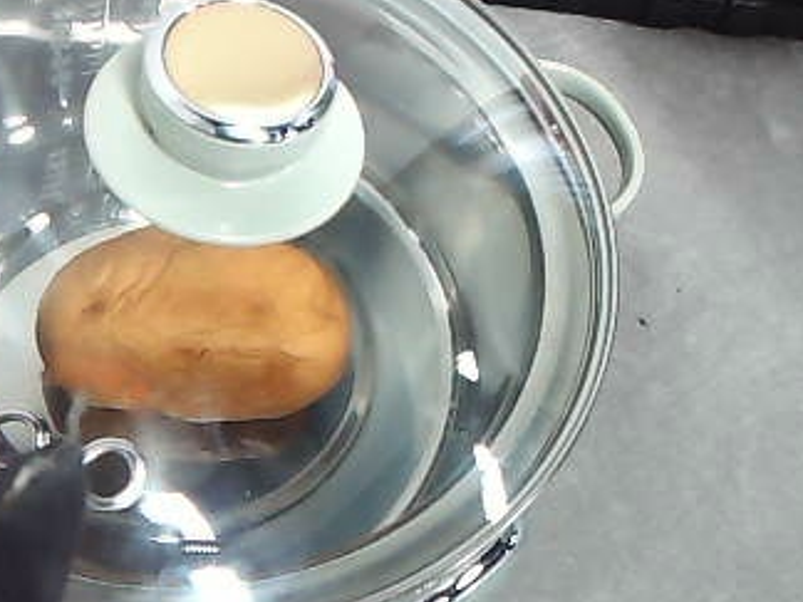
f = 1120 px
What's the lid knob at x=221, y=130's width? 6.1 centimeters.
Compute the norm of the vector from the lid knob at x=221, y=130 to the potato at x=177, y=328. 9.3 centimeters.
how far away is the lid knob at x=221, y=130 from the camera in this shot 26.8 centimeters.
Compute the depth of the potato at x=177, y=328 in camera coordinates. 33.6 centimeters.
